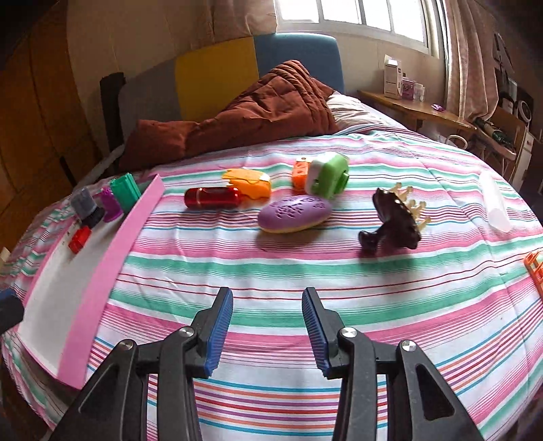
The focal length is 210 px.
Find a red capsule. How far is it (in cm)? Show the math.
Position in the image: (212, 197)
Endpoints: (212, 187), (213, 209)
Size in pixels = sqrt((213 - 212)^2 + (209 - 187)^2) = 22 px
Real size: about 2.6 cm
Distance = focal length * real size / size in pixels = 210 * 2.6 / 22 = 24.8 cm
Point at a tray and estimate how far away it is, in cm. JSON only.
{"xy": [112, 268], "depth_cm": 17.3}
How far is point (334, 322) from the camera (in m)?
0.084
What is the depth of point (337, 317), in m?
0.088
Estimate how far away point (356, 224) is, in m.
0.206
